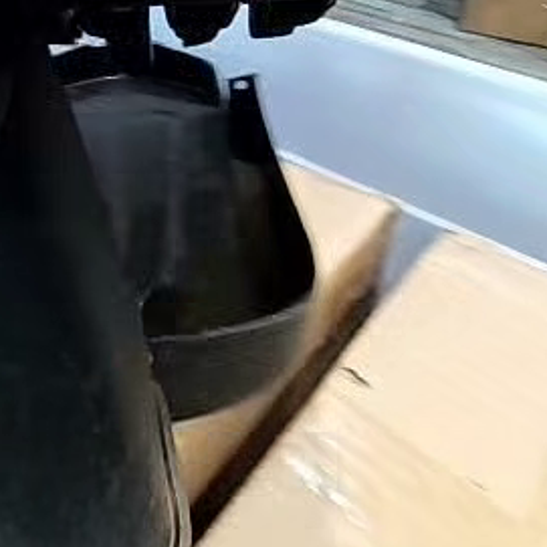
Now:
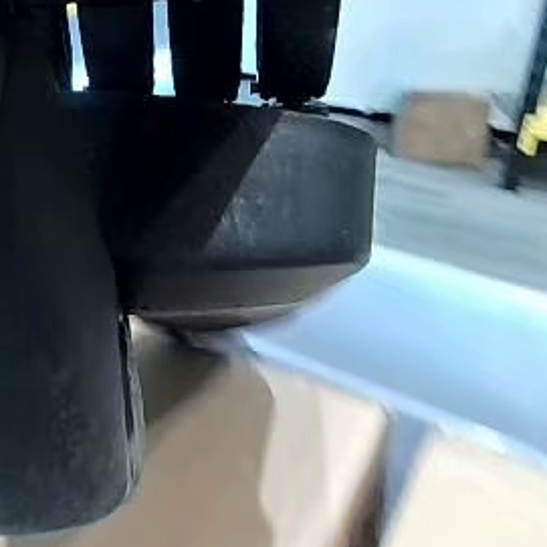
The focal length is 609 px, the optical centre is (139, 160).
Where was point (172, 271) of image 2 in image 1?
moved
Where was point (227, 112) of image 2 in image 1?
moved
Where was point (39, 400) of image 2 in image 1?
on the gripper
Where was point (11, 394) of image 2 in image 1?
on the gripper
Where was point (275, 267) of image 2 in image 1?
moved
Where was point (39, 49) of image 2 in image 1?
on the gripper
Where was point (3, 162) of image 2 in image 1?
on the gripper
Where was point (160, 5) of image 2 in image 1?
on the gripper
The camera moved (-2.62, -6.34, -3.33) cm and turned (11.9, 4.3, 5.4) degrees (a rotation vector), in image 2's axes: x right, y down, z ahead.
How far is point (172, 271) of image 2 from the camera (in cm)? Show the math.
In image 1: it moved, so can't triangulate
Estimated depth ≈ 8.8 cm
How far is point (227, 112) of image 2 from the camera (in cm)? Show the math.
In image 1: it moved, so can't triangulate
Estimated depth ≈ 9.7 cm
